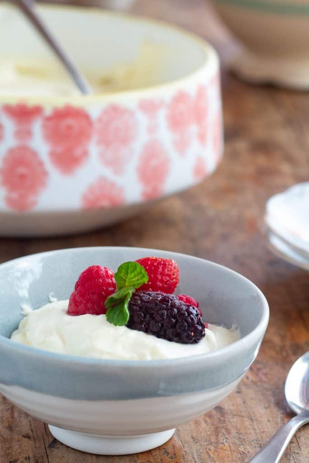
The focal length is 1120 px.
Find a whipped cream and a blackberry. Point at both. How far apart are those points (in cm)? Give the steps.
Whipped cream: at (107, 337), depth ≈ 45.4 cm
Blackberry: at (165, 317), depth ≈ 46.1 cm
Gap across the image ≈ 2.5 cm
Depth gap = 46.1 − 45.4 = 0.7 cm
Straight-line distance = √(gap across the image² + depth gap²) = √(2.5² + 0.7²) = 2.6 cm
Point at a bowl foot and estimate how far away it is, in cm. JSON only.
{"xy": [110, 441], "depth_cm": 46.3}
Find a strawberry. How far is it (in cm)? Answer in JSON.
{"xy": [160, 274], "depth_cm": 48.9}
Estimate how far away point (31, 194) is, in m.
0.646
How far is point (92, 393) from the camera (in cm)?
42.6
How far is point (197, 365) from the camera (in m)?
0.429
